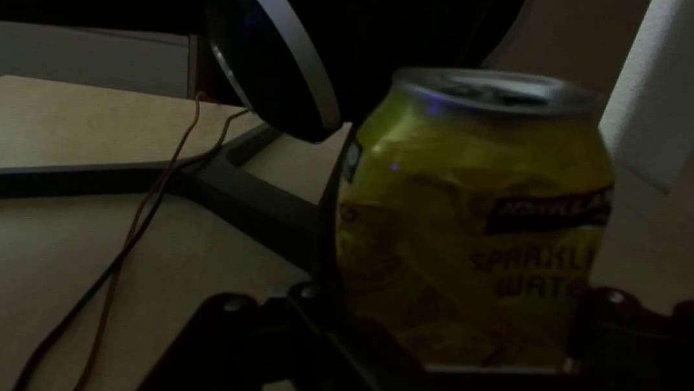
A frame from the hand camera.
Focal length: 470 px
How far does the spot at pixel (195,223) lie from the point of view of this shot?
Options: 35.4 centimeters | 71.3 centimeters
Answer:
35.4 centimeters
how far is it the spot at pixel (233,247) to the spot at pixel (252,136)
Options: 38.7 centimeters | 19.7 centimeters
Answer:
19.7 centimeters
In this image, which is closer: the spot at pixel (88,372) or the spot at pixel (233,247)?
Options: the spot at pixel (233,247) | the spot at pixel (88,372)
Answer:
the spot at pixel (88,372)
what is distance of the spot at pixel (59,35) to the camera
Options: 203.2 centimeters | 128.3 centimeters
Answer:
128.3 centimeters
